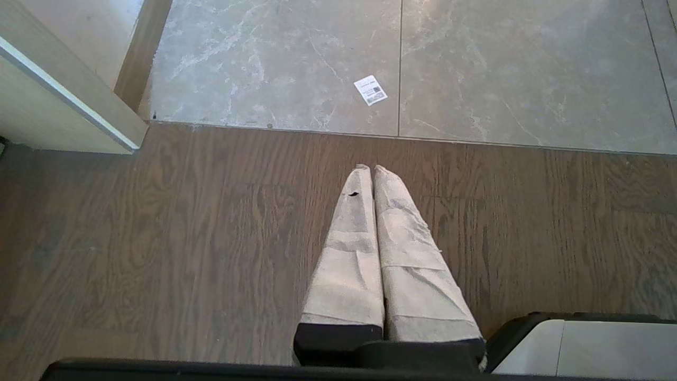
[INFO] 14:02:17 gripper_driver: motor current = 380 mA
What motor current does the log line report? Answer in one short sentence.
The log line reports a motor current of 380 mA.

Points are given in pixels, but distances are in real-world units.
Can you measure the spot at (26,246) to the spot at (559,202)?
Estimated: 109.3 cm.

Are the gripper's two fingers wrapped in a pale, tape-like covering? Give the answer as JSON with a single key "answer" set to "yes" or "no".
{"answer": "yes"}

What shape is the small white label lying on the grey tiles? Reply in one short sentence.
The label is rectangular.

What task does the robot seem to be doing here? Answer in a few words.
Possibly picking litter off the floor

